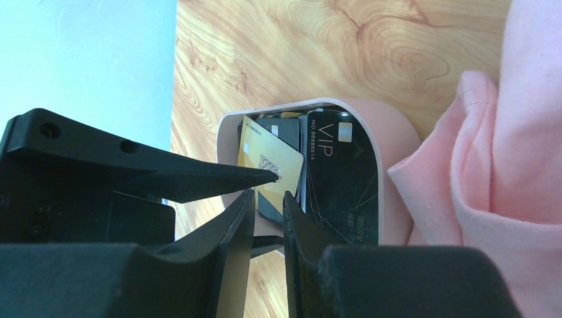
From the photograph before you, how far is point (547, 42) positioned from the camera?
7.9cm

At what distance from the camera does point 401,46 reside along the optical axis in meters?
0.150

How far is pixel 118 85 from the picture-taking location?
0.557 metres

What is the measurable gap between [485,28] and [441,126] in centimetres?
4.8

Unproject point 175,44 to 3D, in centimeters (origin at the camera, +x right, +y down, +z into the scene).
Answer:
(-18.8, -20.6, 51.8)

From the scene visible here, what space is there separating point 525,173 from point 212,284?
0.098m

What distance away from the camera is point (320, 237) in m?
0.083

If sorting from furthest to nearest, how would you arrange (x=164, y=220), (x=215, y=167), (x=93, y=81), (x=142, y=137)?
(x=142, y=137) → (x=93, y=81) → (x=164, y=220) → (x=215, y=167)

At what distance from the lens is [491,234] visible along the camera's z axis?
0.087 metres

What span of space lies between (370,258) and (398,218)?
101mm

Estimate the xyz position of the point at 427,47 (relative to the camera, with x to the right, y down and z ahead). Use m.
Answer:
(0.073, -0.054, 0.139)

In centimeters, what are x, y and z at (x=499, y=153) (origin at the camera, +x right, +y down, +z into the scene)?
(7.3, -0.1, 9.3)

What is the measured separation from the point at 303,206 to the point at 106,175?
0.118 m

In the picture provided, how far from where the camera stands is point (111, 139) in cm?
14.0

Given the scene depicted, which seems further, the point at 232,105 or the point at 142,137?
the point at 142,137

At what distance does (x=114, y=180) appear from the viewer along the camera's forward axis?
14.9 cm

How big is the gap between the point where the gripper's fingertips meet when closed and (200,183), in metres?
0.041

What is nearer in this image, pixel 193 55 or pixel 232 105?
pixel 232 105

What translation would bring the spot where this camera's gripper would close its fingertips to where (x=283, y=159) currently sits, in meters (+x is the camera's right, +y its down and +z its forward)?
(0.010, -0.018, 0.061)

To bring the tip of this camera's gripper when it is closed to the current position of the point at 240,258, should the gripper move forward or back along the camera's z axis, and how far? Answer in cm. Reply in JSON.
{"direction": "back", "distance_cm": 4.8}

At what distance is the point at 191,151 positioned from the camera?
49.7 cm

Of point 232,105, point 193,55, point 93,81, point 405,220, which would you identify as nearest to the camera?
point 405,220

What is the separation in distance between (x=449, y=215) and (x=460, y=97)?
0.049 metres

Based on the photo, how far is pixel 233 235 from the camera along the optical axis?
8.8cm

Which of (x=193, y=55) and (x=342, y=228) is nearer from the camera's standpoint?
(x=342, y=228)

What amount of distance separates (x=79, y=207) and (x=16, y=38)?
1.621 feet

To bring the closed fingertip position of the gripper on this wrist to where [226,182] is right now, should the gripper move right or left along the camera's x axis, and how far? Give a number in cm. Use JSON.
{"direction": "left", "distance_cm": 2.4}
